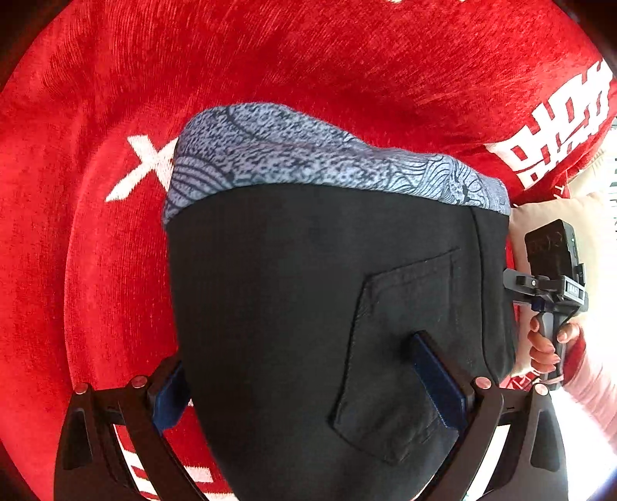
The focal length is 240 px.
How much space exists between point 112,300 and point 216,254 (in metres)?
0.090

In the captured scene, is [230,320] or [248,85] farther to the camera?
[248,85]

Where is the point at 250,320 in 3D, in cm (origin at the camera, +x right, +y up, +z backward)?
(-2.0, -1.9, -7.6)

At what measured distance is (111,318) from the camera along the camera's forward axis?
101mm

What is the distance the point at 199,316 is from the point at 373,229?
7.8 centimetres

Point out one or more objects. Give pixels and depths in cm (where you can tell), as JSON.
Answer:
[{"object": "cream cushion", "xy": [547, 212]}, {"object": "blue-grey patterned band", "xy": [309, 154]}, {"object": "red blanket", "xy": [270, 58], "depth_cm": 11.1}, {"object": "pants", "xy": [293, 293], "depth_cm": 8.3}, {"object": "back pocket", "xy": [401, 339], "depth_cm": 10.3}]

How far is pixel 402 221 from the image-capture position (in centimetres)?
11.0

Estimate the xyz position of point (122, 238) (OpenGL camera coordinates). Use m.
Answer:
(-0.111, 0.014, -0.108)

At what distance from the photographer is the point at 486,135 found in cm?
19.5

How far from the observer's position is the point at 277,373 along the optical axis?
0.076 metres

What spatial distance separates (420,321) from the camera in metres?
0.110

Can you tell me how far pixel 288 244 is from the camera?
3.28 inches

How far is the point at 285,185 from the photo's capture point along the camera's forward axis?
0.280 feet

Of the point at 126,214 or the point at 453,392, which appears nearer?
the point at 453,392

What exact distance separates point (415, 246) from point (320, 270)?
0.057 meters

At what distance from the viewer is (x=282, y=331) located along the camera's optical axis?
0.260 feet

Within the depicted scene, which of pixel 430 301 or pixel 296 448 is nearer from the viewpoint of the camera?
pixel 296 448

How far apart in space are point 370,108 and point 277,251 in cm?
17.0
